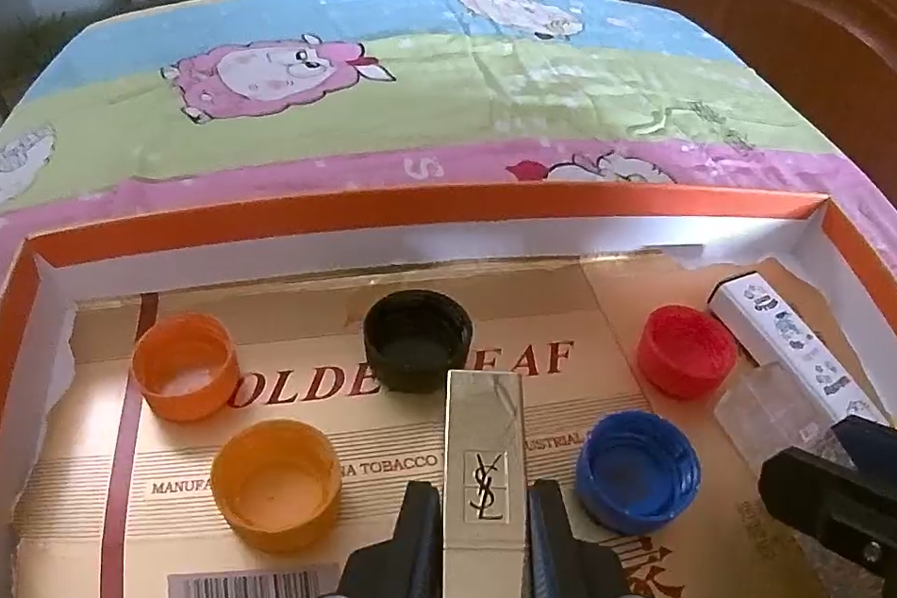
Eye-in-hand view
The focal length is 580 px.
Q: Which is it in the photo: is the red cap seen at (689, 351) to the left or to the right of the black cap seen at (417, 334)?
A. right
B. left
A: A. right
Q: Toward the red cap seen at (689, 351), does the gold YSL lipstick box seen at (485, 564) need to move up or down in the image?
A. down
B. up
A: B. up
Q: Which way does the blue cap seen at (637, 466) have to go in the picture to reach the gold YSL lipstick box seen at (485, 564)? Up or down?
A. down
B. up
A: A. down
Q: Tell me whether the gold YSL lipstick box seen at (485, 564) has to head closer to the camera or farther from the camera to reach the red cap seen at (689, 351).
A. closer
B. farther
A: B. farther
Q: Where is the red cap seen at (689, 351) relative to the gold YSL lipstick box seen at (485, 564) in the image, left or right?
A. left
B. right
A: B. right
